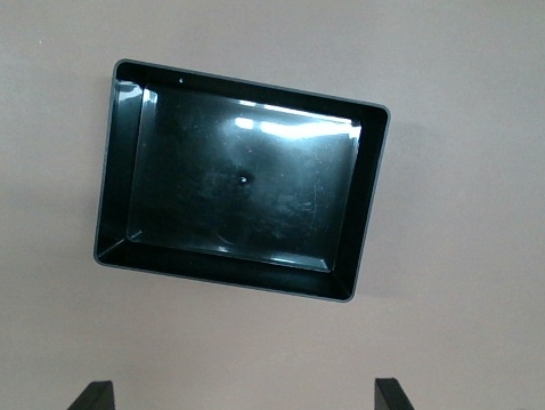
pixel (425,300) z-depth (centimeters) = 64.1
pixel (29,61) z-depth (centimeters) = 59.0
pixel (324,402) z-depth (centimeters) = 65.8
